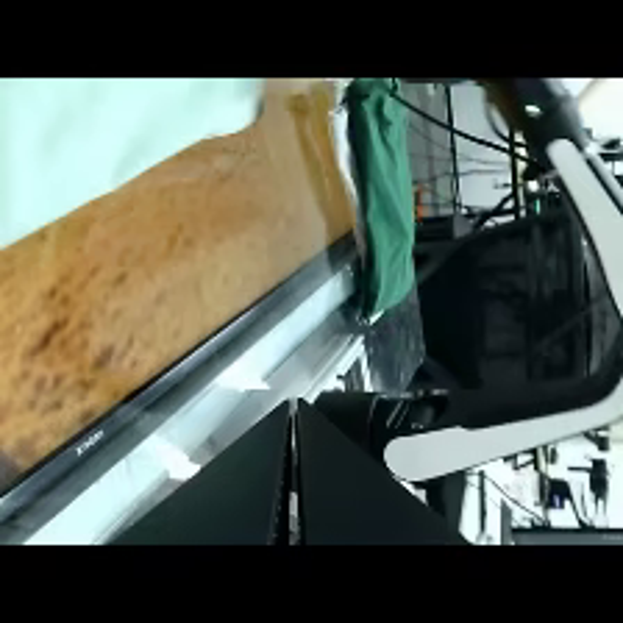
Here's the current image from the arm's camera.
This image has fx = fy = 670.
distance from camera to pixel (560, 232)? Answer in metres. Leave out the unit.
1.574

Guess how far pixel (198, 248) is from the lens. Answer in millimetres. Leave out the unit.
606

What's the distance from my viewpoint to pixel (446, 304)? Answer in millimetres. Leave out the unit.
1736

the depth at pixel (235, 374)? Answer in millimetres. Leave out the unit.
638

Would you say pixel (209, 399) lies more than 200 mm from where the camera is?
yes

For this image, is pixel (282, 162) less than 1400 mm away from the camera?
yes

